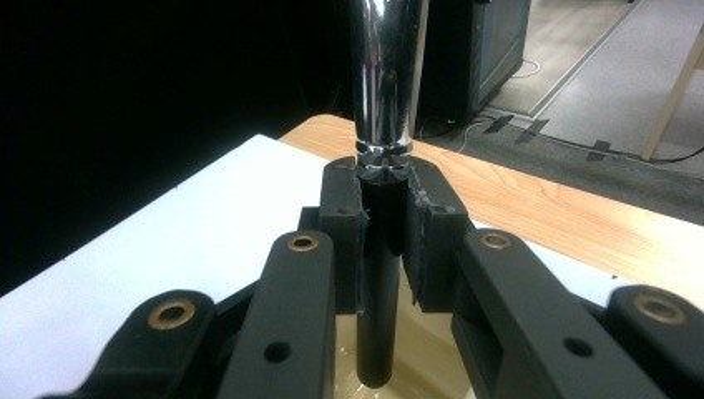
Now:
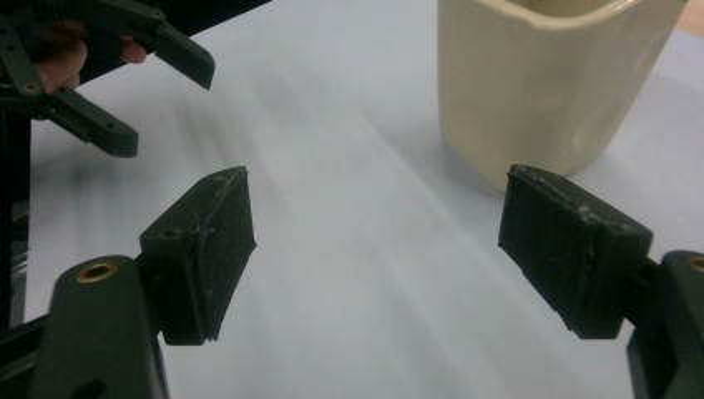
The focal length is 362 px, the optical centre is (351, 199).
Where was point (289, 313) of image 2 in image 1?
out of view
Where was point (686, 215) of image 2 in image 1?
out of view
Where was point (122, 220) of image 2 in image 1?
out of view
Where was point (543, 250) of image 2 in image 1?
on the gripper
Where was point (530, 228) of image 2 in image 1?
on the gripper
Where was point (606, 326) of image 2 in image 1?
on the gripper
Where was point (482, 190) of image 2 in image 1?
out of view
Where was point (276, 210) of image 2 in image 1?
out of view
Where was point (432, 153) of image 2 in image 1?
out of view
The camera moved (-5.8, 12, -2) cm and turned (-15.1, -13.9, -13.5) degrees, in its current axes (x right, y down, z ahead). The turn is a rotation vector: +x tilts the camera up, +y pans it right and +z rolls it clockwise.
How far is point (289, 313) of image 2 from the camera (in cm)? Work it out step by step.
In image 1: out of view, so can't triangulate
Depth ≈ 19.7 cm
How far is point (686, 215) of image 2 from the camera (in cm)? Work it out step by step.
In image 1: out of view, so can't triangulate
Depth ≈ 18.8 cm
